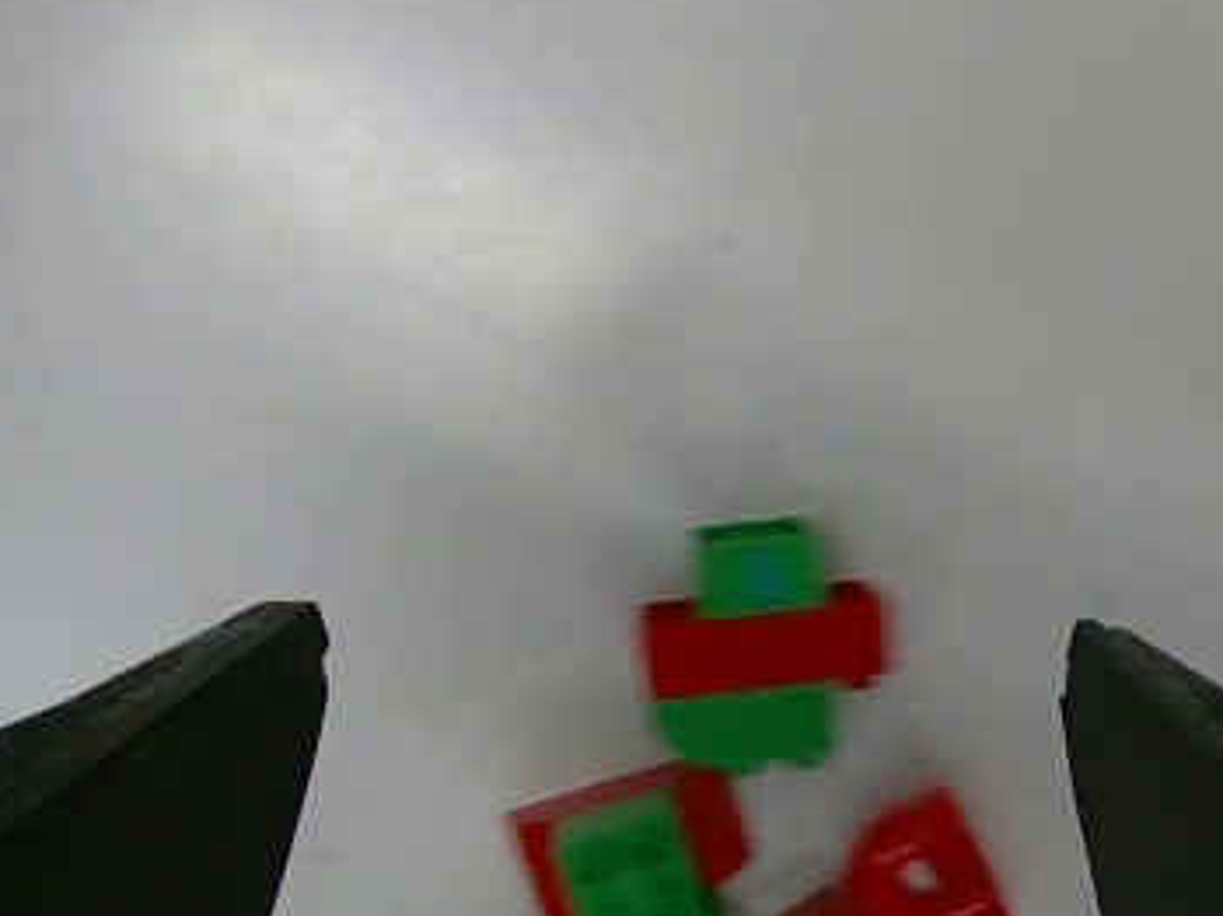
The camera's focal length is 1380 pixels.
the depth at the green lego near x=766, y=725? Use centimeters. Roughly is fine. 35
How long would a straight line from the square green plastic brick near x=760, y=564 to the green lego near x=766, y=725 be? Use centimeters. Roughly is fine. 4
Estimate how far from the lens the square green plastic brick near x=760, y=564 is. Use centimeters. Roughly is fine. 34
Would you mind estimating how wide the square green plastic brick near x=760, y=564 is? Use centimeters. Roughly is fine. 2
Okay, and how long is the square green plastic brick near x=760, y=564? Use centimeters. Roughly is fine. 3
